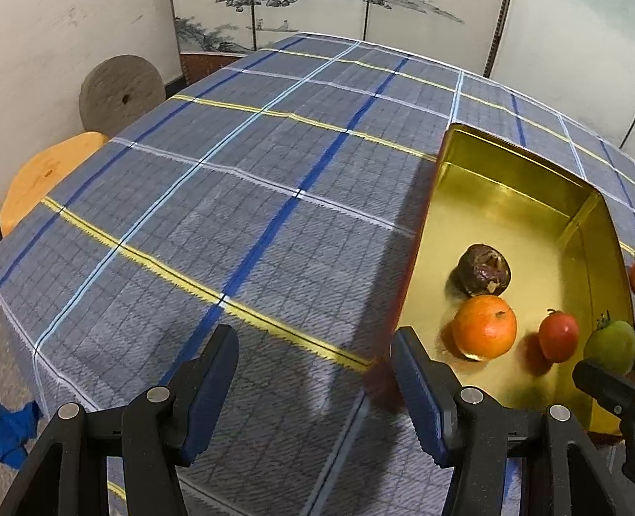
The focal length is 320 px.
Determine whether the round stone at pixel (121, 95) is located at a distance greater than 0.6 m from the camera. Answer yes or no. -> Yes
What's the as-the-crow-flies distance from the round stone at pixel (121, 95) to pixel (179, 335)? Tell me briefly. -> ~1.483 m
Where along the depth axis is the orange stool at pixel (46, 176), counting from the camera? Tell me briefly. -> Estimated at 0.513 m.
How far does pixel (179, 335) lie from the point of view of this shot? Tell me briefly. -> Around 0.180 m.
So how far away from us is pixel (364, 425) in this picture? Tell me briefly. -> That's 0.156 m.
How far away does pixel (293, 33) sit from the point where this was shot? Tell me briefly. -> 1.060 m.
